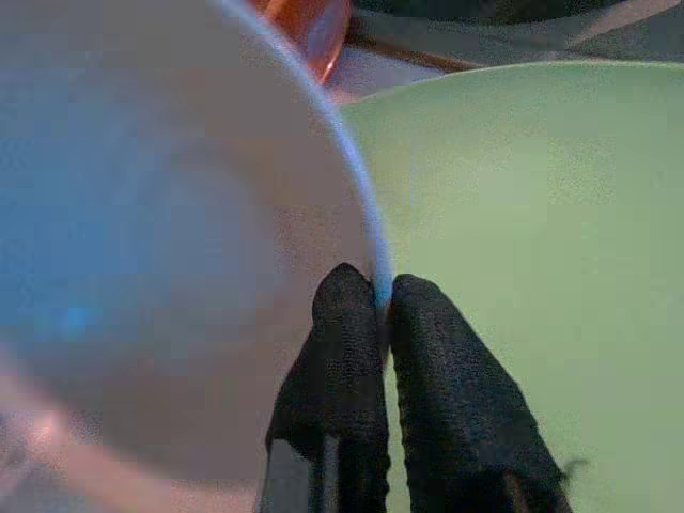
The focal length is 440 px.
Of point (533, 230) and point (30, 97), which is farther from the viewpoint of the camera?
point (533, 230)

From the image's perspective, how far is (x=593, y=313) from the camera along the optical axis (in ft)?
0.424

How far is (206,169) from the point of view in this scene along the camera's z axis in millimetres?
124

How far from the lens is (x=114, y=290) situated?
14.4 centimetres

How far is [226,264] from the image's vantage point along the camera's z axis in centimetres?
12.9

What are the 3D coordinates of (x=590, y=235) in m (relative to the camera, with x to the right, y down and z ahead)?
(0.078, -0.008, 0.139)

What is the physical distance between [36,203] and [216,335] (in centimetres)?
6.8

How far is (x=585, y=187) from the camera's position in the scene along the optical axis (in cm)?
14.6

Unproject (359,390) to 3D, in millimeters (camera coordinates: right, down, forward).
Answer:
(2, 18, 62)

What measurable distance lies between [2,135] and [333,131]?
10.3cm

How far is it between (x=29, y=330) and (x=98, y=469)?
5.4 cm

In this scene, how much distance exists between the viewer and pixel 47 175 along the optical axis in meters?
0.130

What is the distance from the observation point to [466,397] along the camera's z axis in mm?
62

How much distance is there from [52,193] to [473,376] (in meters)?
0.134

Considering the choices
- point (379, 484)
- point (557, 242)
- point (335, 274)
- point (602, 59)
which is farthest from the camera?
point (602, 59)

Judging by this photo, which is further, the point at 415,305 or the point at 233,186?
the point at 233,186

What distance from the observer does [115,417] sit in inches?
6.02

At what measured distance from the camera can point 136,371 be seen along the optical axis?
150 mm

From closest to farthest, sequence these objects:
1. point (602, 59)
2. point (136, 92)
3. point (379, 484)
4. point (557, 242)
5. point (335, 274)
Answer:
1. point (379, 484)
2. point (335, 274)
3. point (136, 92)
4. point (557, 242)
5. point (602, 59)

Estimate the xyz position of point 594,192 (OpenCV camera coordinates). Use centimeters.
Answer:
(8.2, -2.3, 14.4)

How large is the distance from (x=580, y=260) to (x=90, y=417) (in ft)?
0.572

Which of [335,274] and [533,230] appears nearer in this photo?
[335,274]

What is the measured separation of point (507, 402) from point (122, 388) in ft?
0.450
